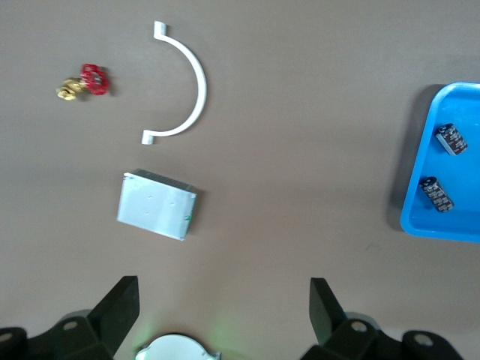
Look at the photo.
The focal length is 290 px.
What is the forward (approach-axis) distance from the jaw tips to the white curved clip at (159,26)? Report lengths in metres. Something like 0.313 metres.
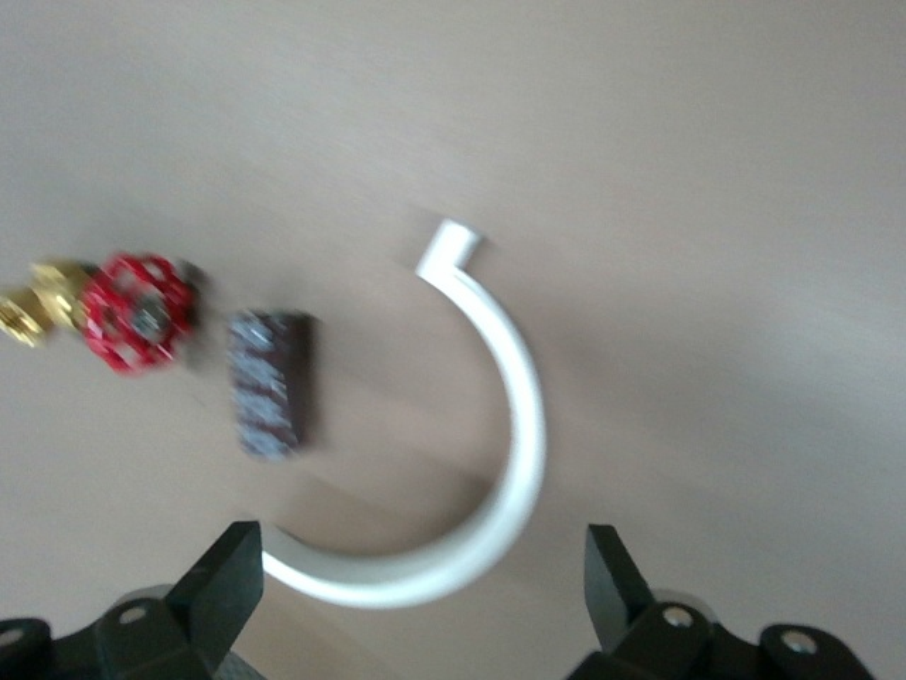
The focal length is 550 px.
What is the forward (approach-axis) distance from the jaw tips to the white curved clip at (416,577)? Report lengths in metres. Something like 0.081 metres.
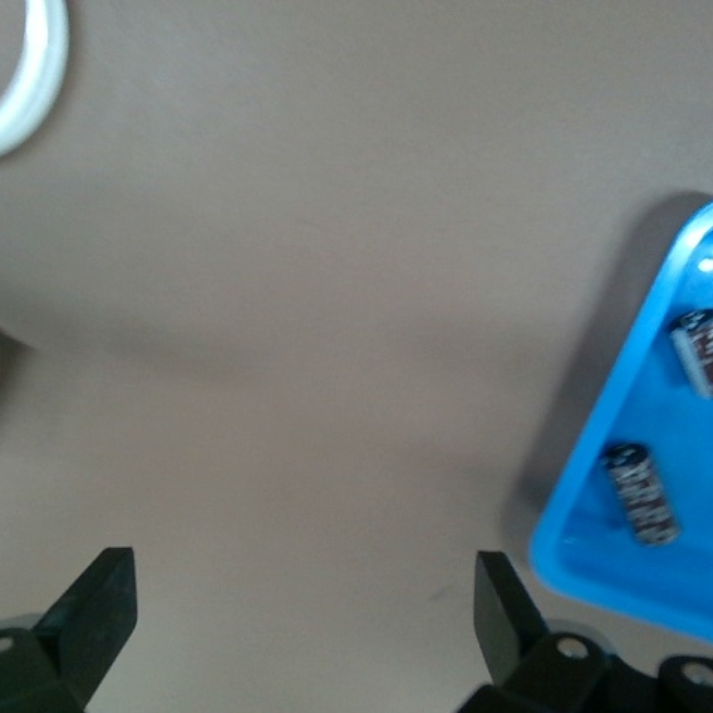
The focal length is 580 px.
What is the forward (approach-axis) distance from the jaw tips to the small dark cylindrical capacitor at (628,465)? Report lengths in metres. Something like 0.185 metres.
